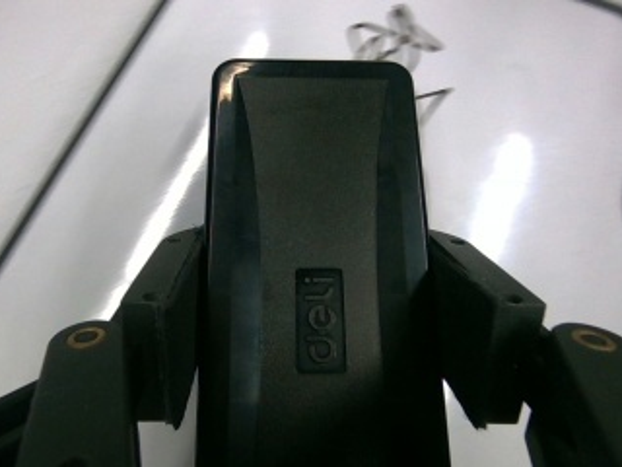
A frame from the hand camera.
<question>the depth at the scribble at (x=397, y=34) (centimeters)? Reply in plain English.</question>
<answer>That's 14.3cm.</answer>
<question>the depth at the eraser at (x=313, y=242) (centimeters)? Reply in plain English.</question>
<answer>That's 8.1cm.</answer>
<question>the depth at the spot at (x=278, y=380) (centimeters)? Reply in plain English.</question>
<answer>That's 7.4cm.</answer>
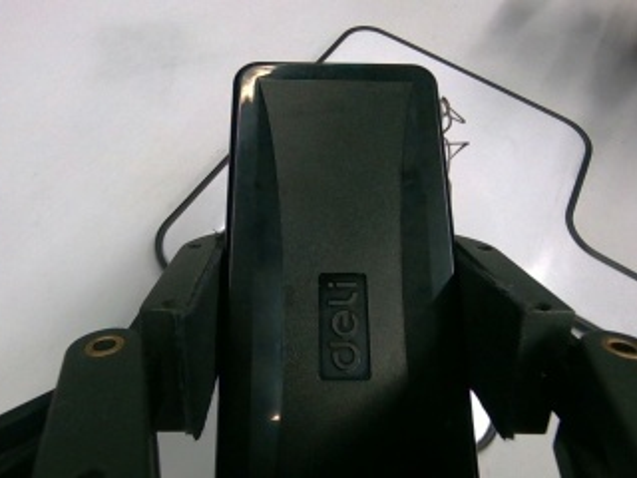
<question>the depth at the spot at (x=436, y=130) (centimeters)? Reply in plain English.</question>
<answer>That's 9.0cm.</answer>
<question>the depth at the spot at (x=184, y=48) (centimeters)? Reply in plain English.</question>
<answer>That's 25.5cm.</answer>
<question>the depth at the spot at (x=271, y=234) (centimeters)? Reply in plain English.</question>
<answer>That's 8.2cm.</answer>
